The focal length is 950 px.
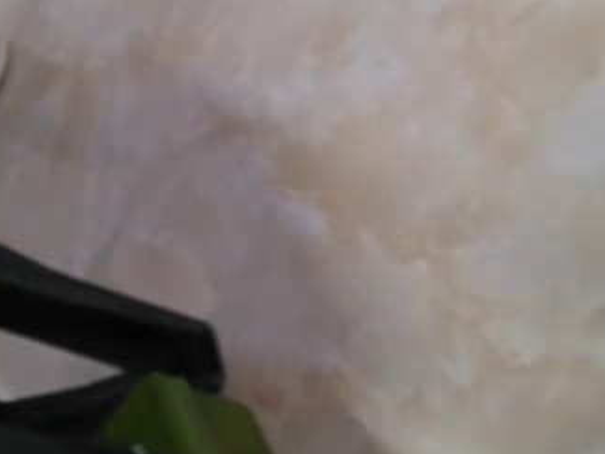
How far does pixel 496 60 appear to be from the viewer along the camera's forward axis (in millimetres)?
164

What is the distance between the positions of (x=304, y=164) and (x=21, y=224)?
115mm

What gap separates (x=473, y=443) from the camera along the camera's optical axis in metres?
0.142

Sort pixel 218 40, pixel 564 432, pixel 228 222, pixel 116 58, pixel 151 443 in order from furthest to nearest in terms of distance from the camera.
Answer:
pixel 116 58 > pixel 218 40 > pixel 228 222 > pixel 151 443 > pixel 564 432

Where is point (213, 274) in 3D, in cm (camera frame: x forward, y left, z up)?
(20.0, 1.9, -1.0)

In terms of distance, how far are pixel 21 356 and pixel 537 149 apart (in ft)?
0.501

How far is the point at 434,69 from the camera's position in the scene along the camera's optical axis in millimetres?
174

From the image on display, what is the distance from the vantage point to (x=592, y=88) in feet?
0.484

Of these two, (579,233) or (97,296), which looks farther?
(97,296)

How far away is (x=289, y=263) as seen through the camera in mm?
185

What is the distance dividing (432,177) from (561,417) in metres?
0.050

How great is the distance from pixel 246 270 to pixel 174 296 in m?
0.023

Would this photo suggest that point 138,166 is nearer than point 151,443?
No

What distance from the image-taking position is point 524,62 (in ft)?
0.523

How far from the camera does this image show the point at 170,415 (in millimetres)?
156

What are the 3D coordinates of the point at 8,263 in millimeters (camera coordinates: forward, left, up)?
(175, 56, -7)

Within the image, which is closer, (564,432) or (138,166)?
(564,432)

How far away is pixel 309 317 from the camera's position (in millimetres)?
175

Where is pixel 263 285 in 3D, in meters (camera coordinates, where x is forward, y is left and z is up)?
(0.188, 0.008, -0.012)

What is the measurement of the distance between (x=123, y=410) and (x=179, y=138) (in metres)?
0.083

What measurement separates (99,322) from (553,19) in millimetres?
97

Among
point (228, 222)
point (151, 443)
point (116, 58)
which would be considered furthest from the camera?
point (116, 58)

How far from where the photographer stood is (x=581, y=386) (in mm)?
132
